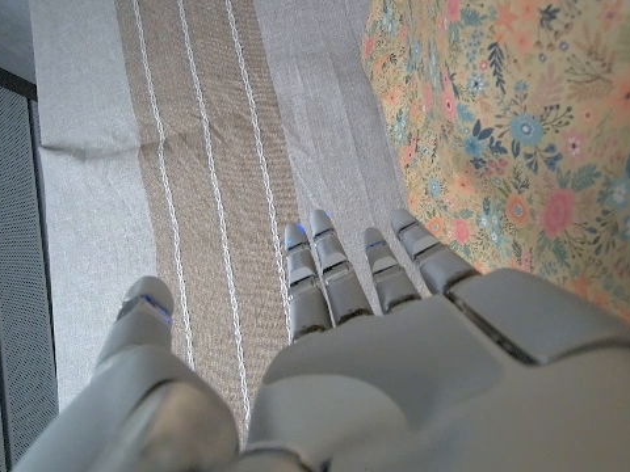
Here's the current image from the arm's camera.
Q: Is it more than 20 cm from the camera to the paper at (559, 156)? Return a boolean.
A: False
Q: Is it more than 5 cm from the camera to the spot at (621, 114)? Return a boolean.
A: True
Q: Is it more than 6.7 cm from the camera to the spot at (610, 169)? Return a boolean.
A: True
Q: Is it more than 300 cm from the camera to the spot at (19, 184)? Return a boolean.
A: False
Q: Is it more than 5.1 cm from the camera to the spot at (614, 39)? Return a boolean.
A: True
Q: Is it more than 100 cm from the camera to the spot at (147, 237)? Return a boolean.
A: False
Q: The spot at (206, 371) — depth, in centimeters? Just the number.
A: 58.7
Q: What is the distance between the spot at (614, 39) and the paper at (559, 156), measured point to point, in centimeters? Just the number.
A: 5.2
